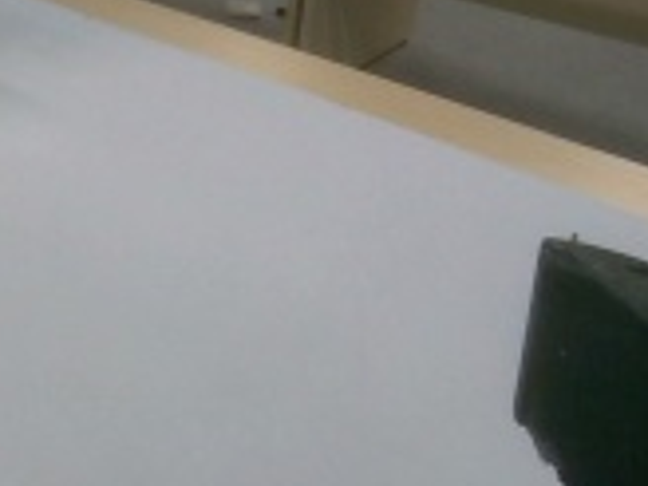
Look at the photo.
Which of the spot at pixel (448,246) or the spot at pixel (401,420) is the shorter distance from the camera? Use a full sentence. Out of the spot at pixel (448,246) and the spot at pixel (401,420), closest to the camera is the spot at pixel (401,420).
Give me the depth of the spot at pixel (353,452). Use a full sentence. The camera is separated from the spot at pixel (353,452) by 28.1 centimetres.
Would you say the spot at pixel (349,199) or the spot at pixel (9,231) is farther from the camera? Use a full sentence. Between the spot at pixel (349,199) and the spot at pixel (9,231), the object deeper in the scene is the spot at pixel (349,199).
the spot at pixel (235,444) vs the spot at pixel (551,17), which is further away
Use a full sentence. Ranking the spot at pixel (235,444) and the spot at pixel (551,17) by depth, the farther comes out as the spot at pixel (551,17).
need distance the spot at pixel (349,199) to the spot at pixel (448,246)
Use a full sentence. Between the spot at pixel (349,199) and the spot at pixel (448,246), the distance is 5.1 centimetres.
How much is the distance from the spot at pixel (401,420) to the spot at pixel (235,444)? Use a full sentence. distance from the spot at pixel (401,420) to the spot at pixel (235,444) is roughly 5.7 centimetres
